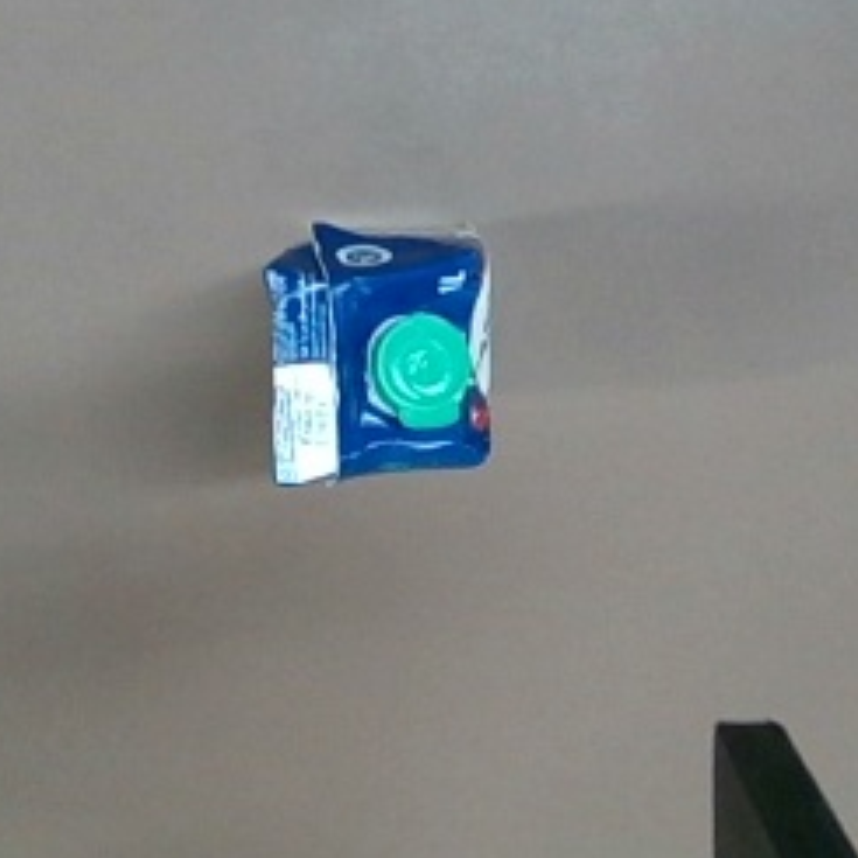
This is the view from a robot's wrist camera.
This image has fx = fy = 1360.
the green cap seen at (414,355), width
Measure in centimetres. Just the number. 3.2
